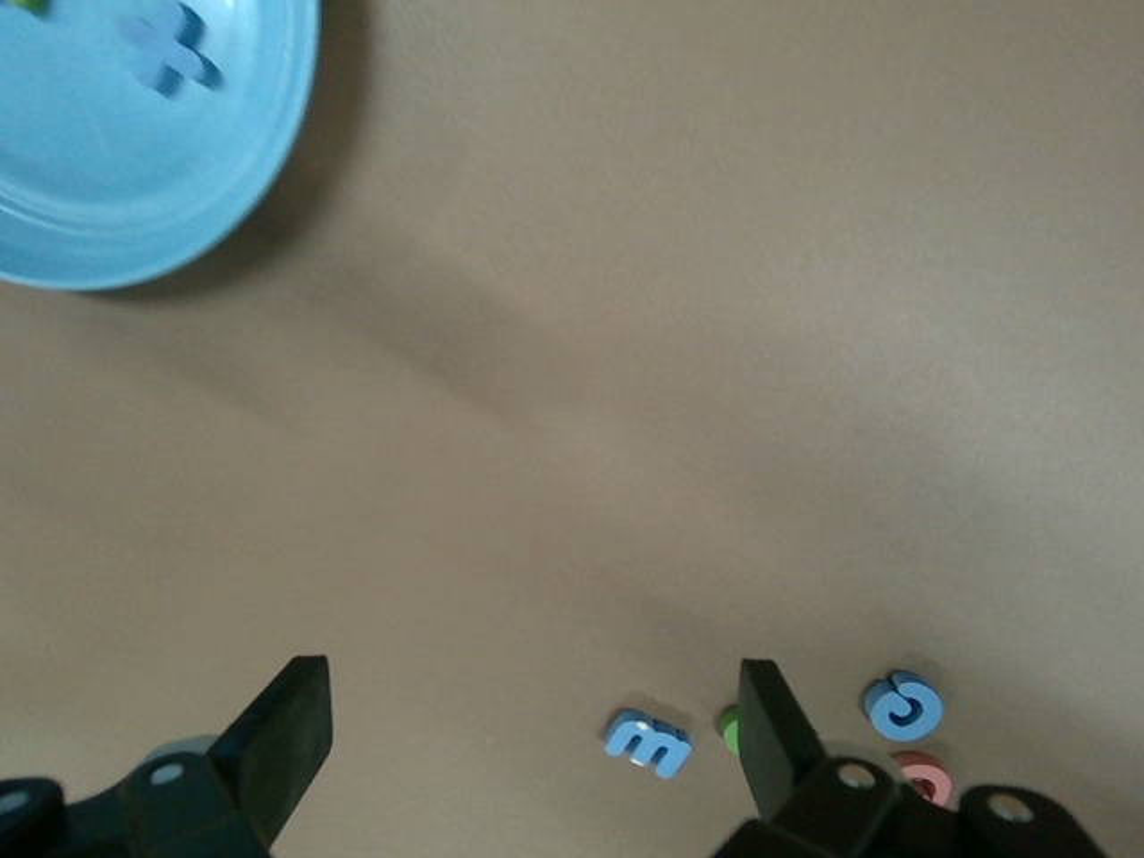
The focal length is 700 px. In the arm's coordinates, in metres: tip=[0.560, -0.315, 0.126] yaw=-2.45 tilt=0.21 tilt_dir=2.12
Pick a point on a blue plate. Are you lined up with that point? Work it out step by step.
Blue plate: pixel (152, 111)
Going straight down, the gripper lands at: (562, 491)
Error right in the picture: about -0.140 m
Error up in the picture: about 0.149 m
Picture right, in the arm's axes = (cos(yaw), sin(yaw)) = (cos(-2.45), sin(-2.45)) = (-0.770, -0.638)
Picture up, in the arm's axes = (-sin(yaw), cos(yaw)) = (0.638, -0.770)
Move = error right * picture right + error up * picture up = -0.140 * (-0.770, -0.638) + 0.149 * (0.638, -0.770) = (0.203, -0.025) m
New position = tip + move = (0.560, -0.315) + (0.203, -0.025) = (0.763, -0.340) m
Distance to move = sqrt(0.203^2 + (-0.025)^2) = 0.205 m
Lined up (within 0.02 m)? 0.205 >= 0.02, so no
